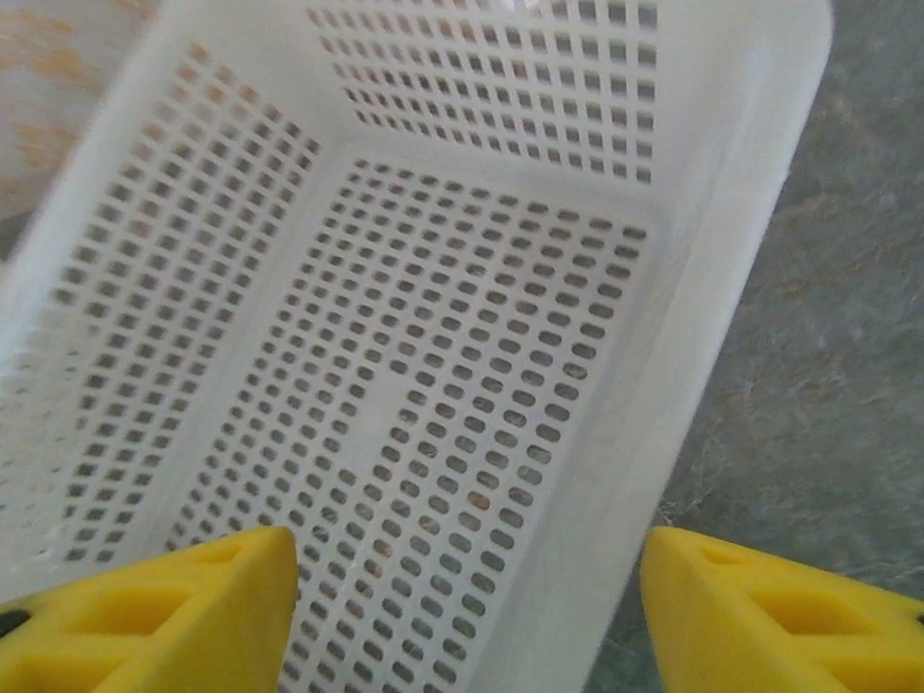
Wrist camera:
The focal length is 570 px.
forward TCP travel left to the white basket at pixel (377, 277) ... 8 in
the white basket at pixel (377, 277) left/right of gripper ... left
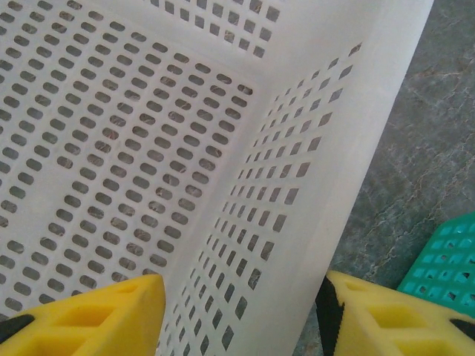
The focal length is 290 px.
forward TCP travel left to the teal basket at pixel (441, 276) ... 2 in
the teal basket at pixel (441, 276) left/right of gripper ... right
